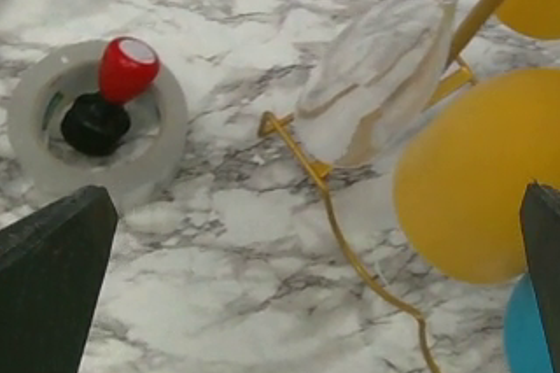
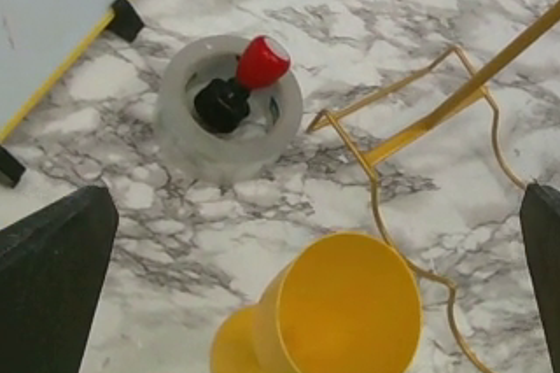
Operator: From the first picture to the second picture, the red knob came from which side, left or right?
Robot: Left.
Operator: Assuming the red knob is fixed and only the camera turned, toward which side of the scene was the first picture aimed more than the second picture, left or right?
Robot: Right.
